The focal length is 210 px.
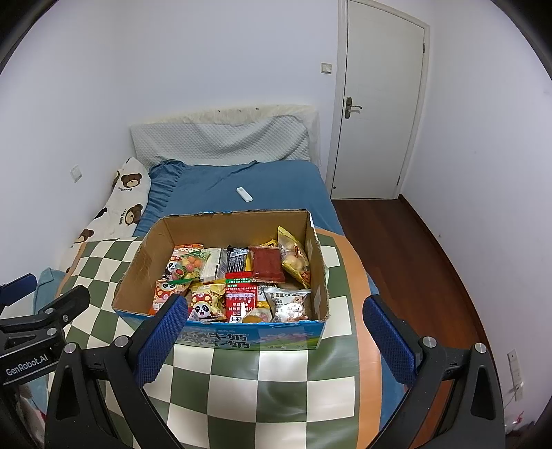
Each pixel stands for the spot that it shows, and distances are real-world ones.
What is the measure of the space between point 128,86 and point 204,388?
1934mm

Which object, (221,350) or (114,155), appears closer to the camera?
(221,350)

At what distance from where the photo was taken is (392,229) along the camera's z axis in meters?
1.750

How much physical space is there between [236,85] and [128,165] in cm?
97.6

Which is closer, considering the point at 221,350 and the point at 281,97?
the point at 221,350

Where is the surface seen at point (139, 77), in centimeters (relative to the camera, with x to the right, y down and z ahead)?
(-104.2, -120.5, 105.9)

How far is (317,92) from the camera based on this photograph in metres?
1.352

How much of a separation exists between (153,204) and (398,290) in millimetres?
1769

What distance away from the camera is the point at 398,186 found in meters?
1.991

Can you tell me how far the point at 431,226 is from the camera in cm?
161.5

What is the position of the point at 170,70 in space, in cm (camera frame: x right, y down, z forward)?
(-77.3, -121.1, 109.7)

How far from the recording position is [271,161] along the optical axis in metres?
1.596

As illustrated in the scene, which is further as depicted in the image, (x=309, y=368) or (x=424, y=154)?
(x=424, y=154)

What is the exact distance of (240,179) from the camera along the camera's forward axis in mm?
1420

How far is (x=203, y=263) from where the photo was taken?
0.412 meters

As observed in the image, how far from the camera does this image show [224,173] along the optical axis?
4.863 feet

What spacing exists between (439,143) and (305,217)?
1.771 meters

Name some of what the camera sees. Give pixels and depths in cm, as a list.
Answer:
- open cardboard box (137, 272): 34.3 cm
- green-and-white checkered mat (262, 383): 27.6 cm
- silver bag (288, 304): 33.0 cm
- white remote (244, 193): 129.8 cm
- red packet (266, 262): 38.4 cm
- yellow panda bag (206, 304): 33.6 cm
